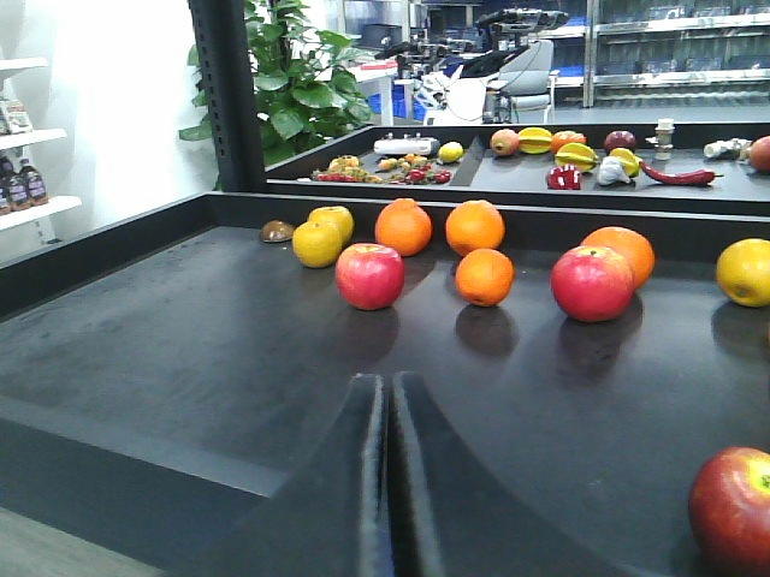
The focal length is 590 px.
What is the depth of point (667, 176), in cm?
128.4
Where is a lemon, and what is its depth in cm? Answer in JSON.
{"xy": [317, 241], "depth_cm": 95.4}
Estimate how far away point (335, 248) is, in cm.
97.5
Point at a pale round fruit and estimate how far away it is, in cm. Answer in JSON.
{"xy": [744, 261], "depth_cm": 72.4}
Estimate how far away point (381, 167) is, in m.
1.60
